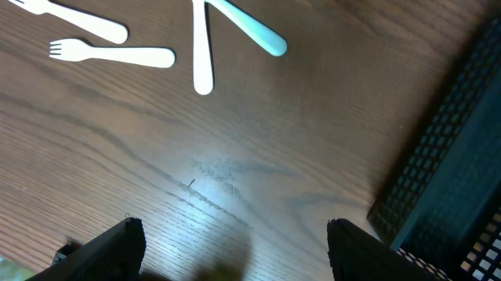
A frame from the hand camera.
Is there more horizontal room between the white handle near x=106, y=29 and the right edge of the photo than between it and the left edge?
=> yes
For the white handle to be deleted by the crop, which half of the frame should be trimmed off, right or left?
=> left
